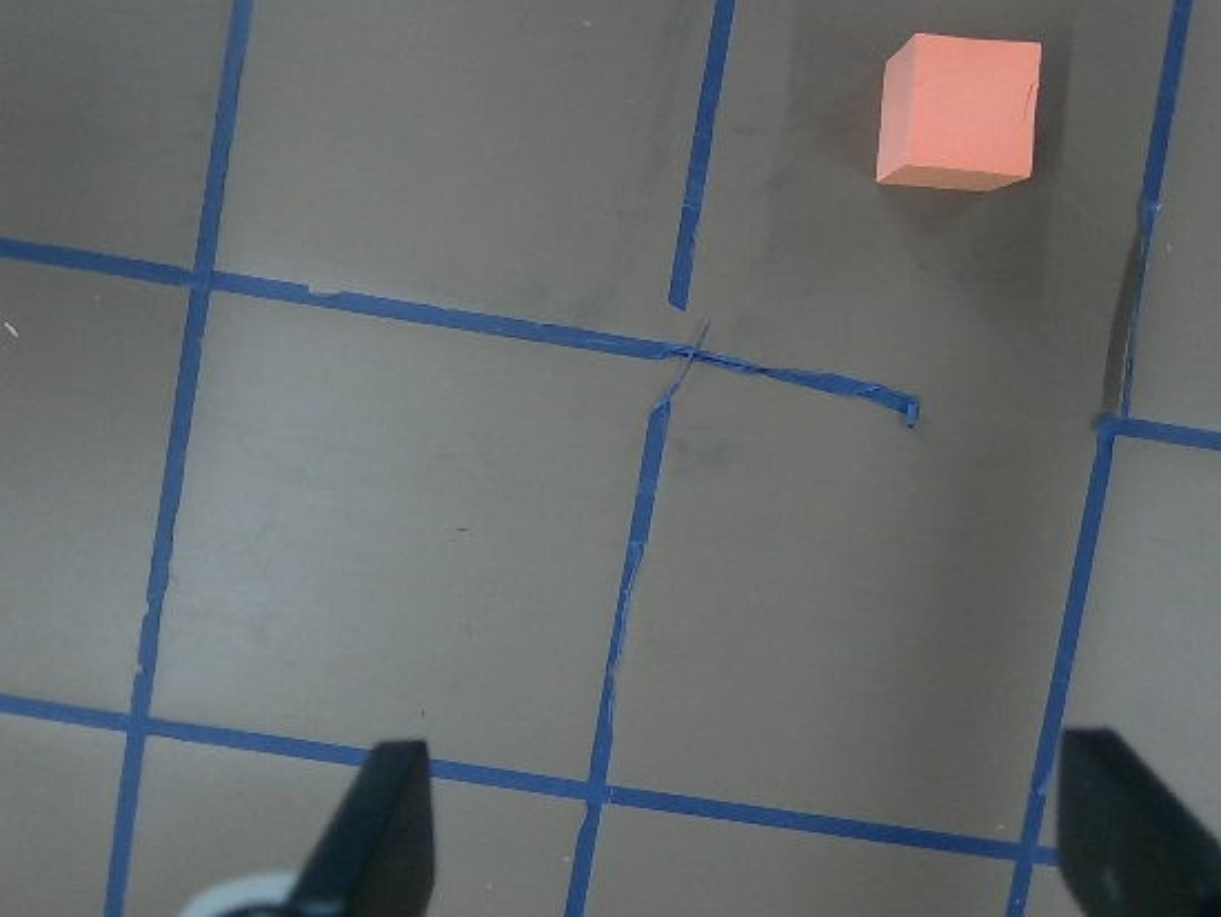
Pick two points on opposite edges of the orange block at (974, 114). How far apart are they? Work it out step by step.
Real span ≈ 7.4 cm
Endpoints: (881, 106), (1032, 119)
Apparent span = sqrt((1032 - 881)^2 + (119 - 106)^2) = 152 px
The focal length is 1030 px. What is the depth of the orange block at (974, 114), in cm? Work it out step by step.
Distance = focal length * real span / apparent span = 1030 * 7.4 / 152 = 50.1 cm
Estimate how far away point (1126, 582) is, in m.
0.556
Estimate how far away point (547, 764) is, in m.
0.552
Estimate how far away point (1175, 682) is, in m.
0.559
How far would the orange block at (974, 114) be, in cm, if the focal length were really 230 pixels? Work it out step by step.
Distance = focal length * real span / apparent span = 230 * 7.4 / 152 = 11.2 cm
